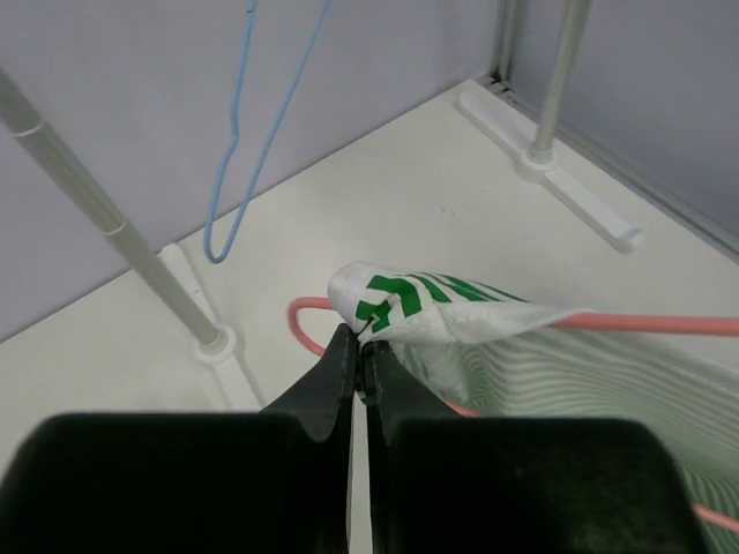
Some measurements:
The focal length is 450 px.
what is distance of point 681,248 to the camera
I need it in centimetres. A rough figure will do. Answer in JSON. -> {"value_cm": 57}
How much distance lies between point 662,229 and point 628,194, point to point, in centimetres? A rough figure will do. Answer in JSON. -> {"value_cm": 7}
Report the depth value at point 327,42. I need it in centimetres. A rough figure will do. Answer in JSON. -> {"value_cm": 59}
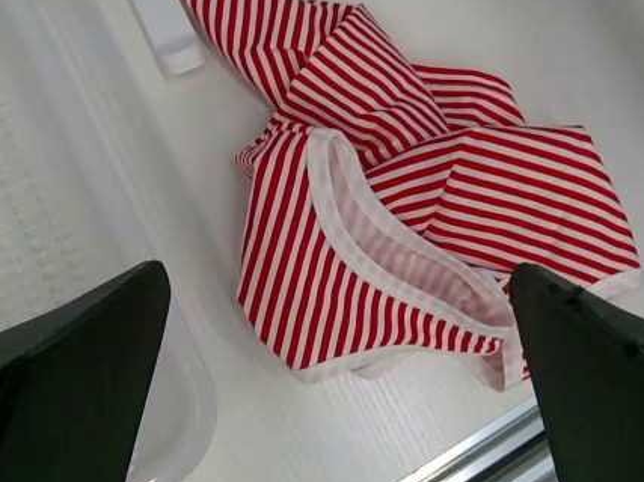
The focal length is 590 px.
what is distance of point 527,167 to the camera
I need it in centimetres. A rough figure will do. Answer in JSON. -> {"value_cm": 37}
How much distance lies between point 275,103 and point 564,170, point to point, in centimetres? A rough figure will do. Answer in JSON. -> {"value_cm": 20}
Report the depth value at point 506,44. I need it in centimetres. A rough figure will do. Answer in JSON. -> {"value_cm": 45}
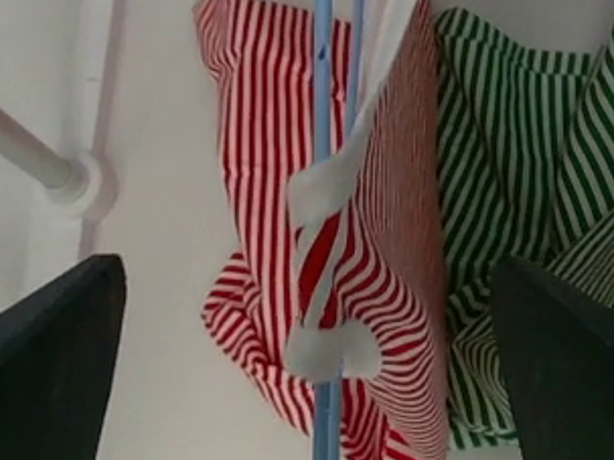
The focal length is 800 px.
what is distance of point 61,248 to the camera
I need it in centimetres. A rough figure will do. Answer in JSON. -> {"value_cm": 60}
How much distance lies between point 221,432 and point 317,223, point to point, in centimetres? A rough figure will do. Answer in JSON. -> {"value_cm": 40}
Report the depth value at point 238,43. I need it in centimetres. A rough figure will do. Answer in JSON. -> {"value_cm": 58}
